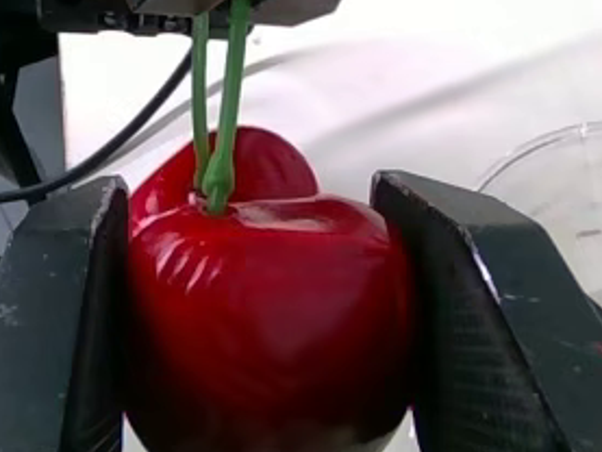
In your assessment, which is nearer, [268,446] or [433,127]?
[268,446]

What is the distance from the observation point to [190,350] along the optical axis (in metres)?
0.076

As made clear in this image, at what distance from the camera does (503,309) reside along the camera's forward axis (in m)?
0.069

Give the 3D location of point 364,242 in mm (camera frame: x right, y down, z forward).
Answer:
(6, 1, 82)

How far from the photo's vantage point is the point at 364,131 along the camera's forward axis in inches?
13.75

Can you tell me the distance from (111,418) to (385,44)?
0.310m

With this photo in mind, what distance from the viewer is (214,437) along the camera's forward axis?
7.8 cm

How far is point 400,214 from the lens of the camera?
9.0 cm

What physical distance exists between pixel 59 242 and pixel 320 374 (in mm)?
25

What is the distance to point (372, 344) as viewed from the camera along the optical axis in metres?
0.080

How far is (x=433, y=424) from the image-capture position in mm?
84

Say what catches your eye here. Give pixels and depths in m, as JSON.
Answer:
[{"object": "green stem", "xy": [231, 94], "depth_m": 0.086}]

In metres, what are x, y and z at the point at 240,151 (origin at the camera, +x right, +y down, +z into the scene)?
(-0.007, -0.008, 0.090)

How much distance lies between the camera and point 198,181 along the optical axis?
0.090 meters

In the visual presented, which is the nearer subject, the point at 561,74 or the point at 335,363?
the point at 335,363

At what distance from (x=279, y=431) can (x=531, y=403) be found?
2.3 cm

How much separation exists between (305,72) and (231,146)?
29.1cm
